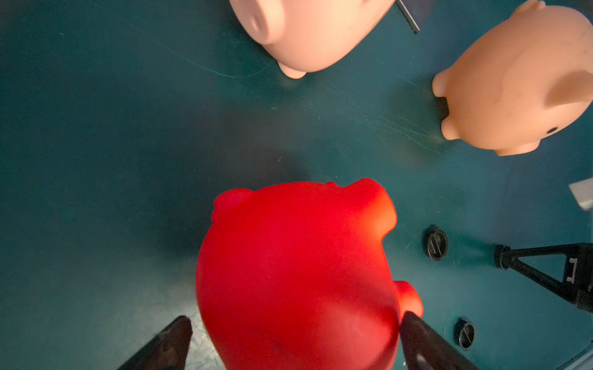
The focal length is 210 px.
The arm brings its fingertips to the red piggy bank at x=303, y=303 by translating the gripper 0.4 cm right, 1.9 cm up and 1.2 cm back.
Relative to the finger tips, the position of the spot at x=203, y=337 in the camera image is lower.
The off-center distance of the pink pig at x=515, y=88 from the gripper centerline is 18.6 cm right.
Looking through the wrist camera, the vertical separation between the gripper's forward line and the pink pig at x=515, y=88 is 8.2 cm up.
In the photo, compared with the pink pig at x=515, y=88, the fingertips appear lower.
